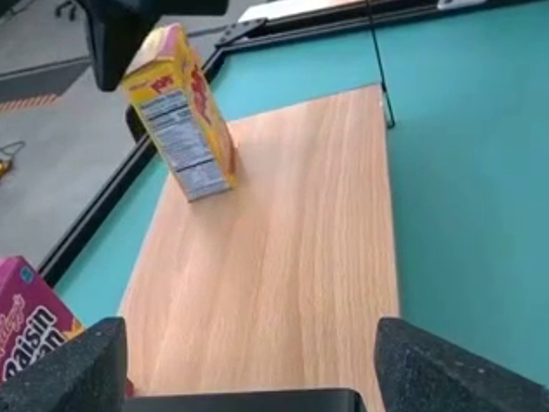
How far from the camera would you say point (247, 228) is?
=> Approximately 42.0cm.
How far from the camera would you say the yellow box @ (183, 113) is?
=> Approximately 44.0cm.
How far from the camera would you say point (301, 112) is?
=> Approximately 52.7cm.
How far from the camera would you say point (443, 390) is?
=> Approximately 8.3cm.
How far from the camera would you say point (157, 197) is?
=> Approximately 56.9cm.
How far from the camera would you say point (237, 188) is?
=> Approximately 46.5cm.
